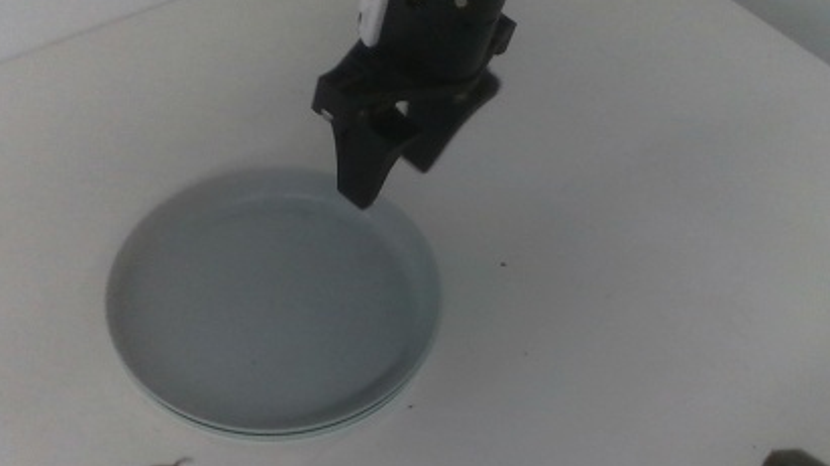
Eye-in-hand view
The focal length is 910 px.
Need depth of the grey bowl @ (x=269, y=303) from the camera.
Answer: 0.539 m
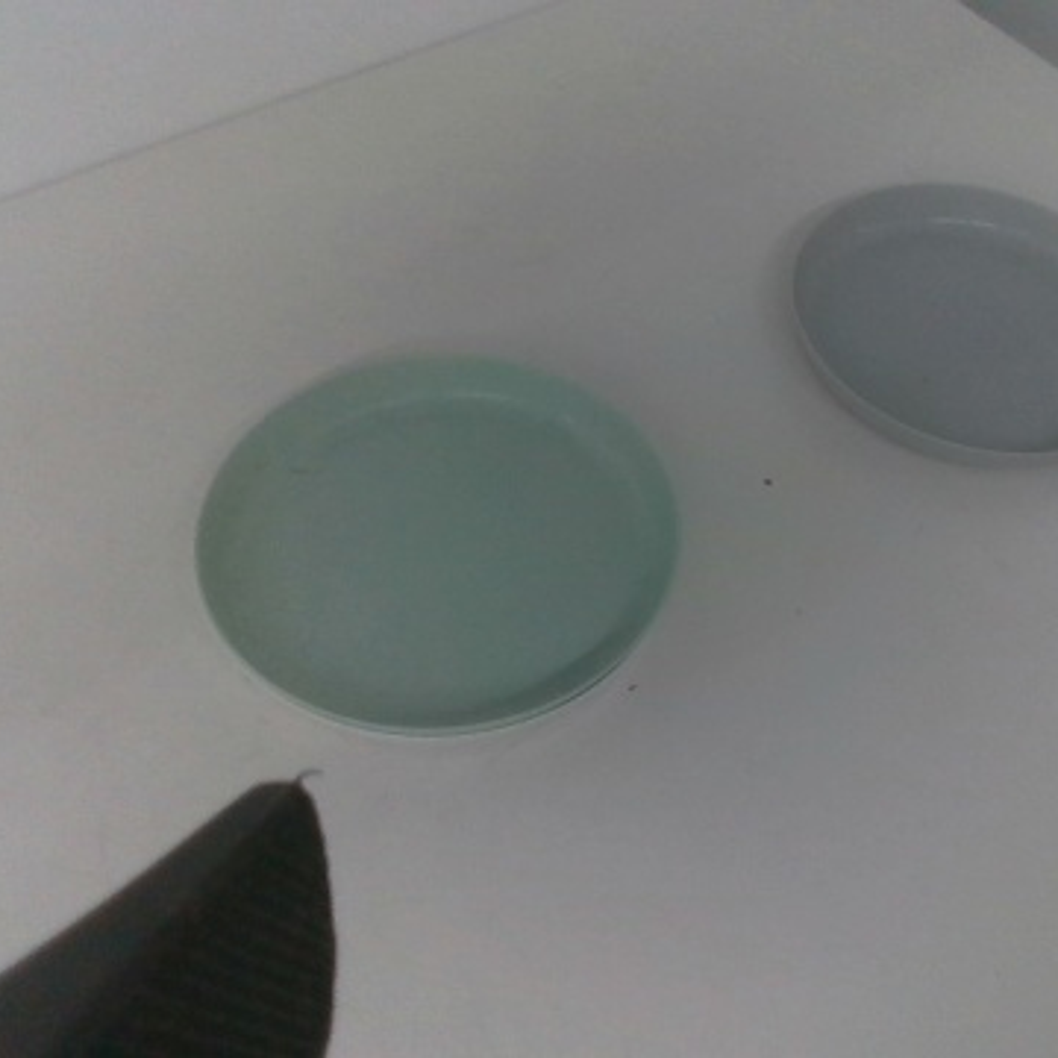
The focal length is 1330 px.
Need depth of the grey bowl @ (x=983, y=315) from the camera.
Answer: 0.657 m
